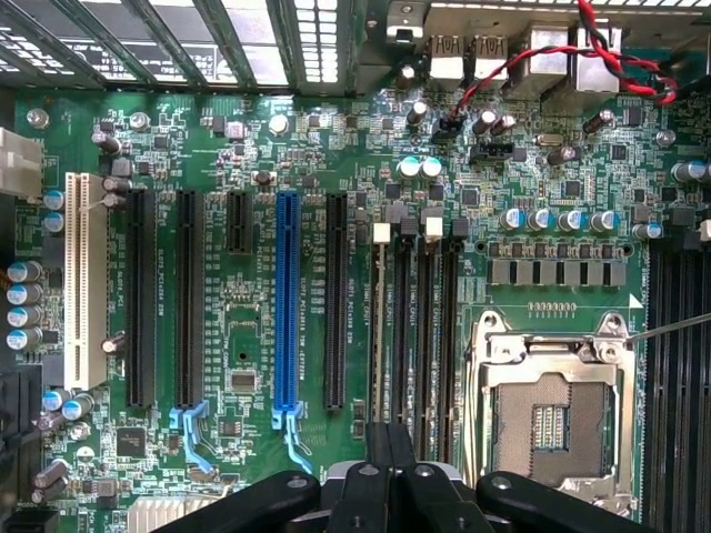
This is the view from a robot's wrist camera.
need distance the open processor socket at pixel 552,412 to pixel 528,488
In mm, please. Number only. 116
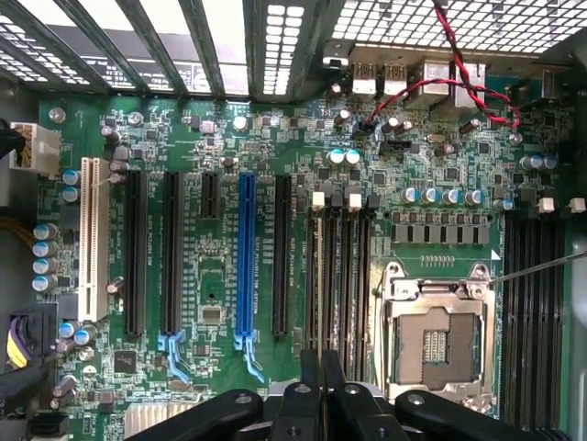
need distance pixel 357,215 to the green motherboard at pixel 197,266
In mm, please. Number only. 97
